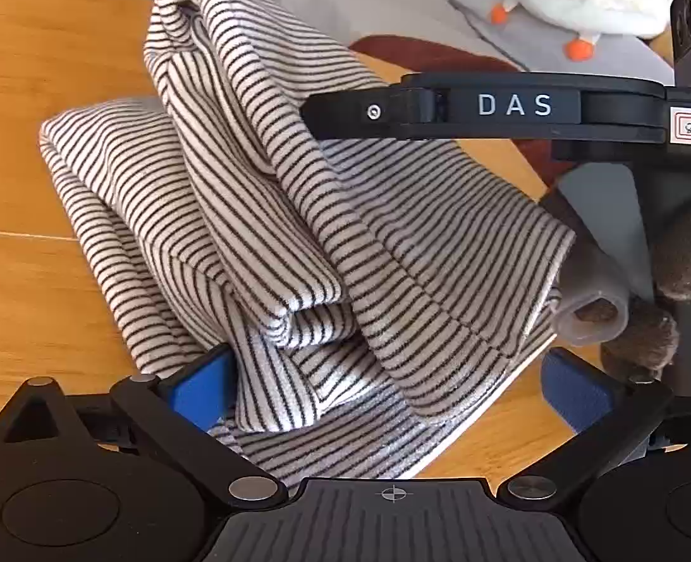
Weighing the spot at pixel x=149, y=553 against the spot at pixel x=100, y=183 for camera distance, the nearer is the spot at pixel x=149, y=553.
Weighing the spot at pixel x=102, y=148 against the spot at pixel x=287, y=0 for camera distance, the nearer is the spot at pixel x=102, y=148.
Weighing the spot at pixel x=14, y=99 against the spot at pixel x=100, y=190 for camera distance, the nearer is the spot at pixel x=100, y=190.
The estimated depth of the spot at pixel x=18, y=384 from the camera is 12.6 centimetres.
